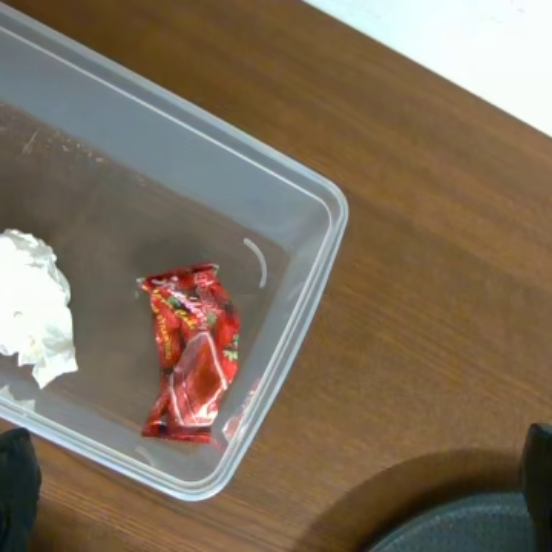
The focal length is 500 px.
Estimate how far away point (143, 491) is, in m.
0.32
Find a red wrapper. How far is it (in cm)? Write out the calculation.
Pixel: (195, 316)
Opposite edges: (190, 267), (192, 440)
Apparent span = √((192 − 190)² + (440 − 267)²) = 173 px
Physical span ≈ 11.0 cm
Distance = focal length × physical span ÷ apparent span = 500 × 11.0 ÷ 173 = 31.8 cm
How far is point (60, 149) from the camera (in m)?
0.36
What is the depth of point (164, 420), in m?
0.31
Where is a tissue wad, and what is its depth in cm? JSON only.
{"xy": [3, 313], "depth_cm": 29.5}
